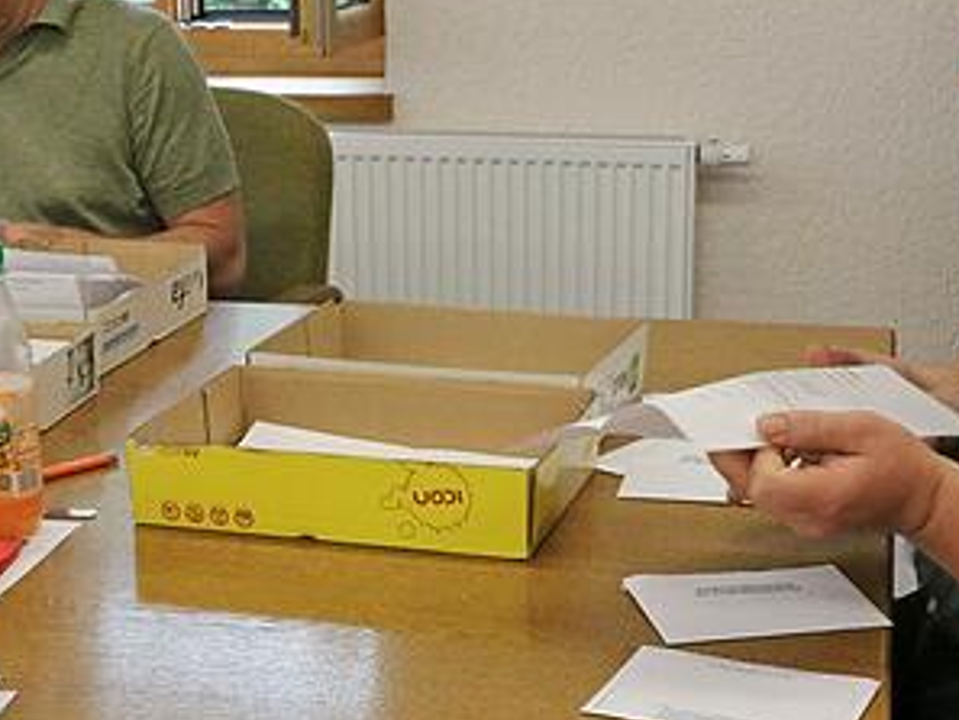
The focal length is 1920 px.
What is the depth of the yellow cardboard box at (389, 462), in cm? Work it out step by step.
Opposite edges: (134, 436), (590, 477)
Physical size: about 38.6 cm
Apparent size = sqrt((590 - 134)^2 + (477 - 436)^2) = 458 px
Depth = focal length * physical size / apparent size = 1920 * 38.6 / 458 = 161.8 cm
